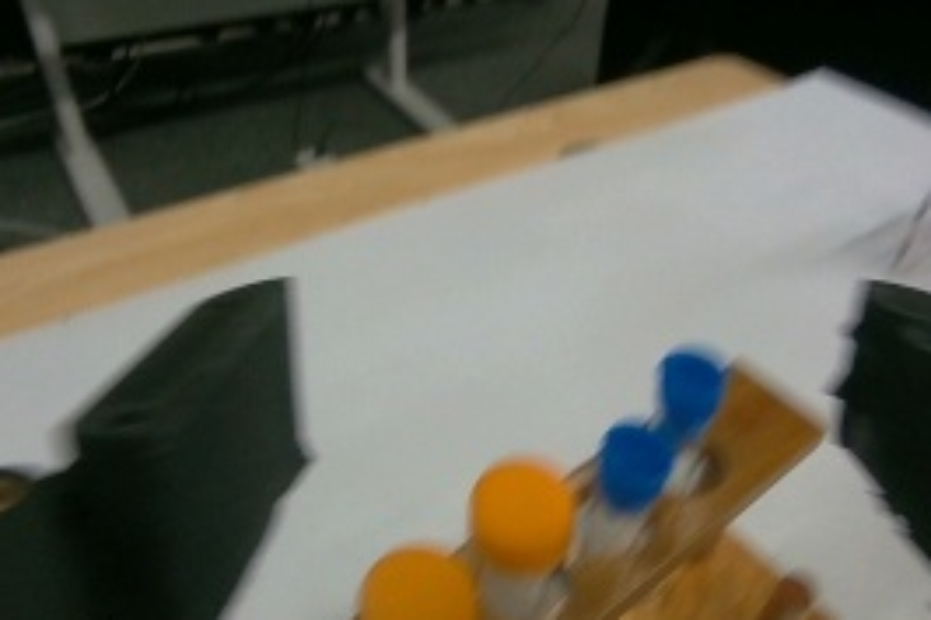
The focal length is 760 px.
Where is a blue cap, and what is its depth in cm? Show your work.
Pixel: (638, 453)
Edge pixels: (623, 510), (644, 425)
Span in pixels = sqrt((644 - 623)^2 + (510 - 425)^2) = 88 px
Real span: about 1.9 cm
Distance = focal length * real span / span in pixels = 760 * 1.9 / 88 = 16.4 cm
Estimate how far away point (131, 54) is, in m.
1.911
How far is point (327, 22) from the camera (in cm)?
222.3
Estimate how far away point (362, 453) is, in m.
0.310
